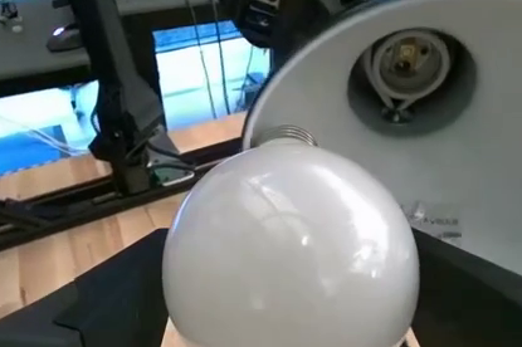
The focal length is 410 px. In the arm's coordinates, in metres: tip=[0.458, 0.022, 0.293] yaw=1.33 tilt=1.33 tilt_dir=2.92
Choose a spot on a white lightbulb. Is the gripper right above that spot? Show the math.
White lightbulb: pixel (292, 267)
Spot straight below the gripper: (287, 245)
Gap right in the image ≈ -0.002 m
Gap up in the image ≈ -0.026 m
Image right, in the arm's axes = (cos(yaw), sin(yaw)) = (cos(1.33), sin(1.33)) = (0.238, 0.971)
Image up, in the arm's axes = (-sin(yaw), cos(yaw)) = (-0.971, 0.238)
Move = gap right × image right + gap up × image up = -0.002 × (0.238, 0.971) + (-0.026) × (-0.971, 0.238) = (0.025, -0.008) m
New position = tip + move = (0.458, 0.022) + (0.025, -0.008) = (0.483, 0.014) m
Length of the move = √(0.025² + (-0.008)²) = 0.026 m
Lined up (within 0.02 m)? 0.026 ≥ 0.02, so no
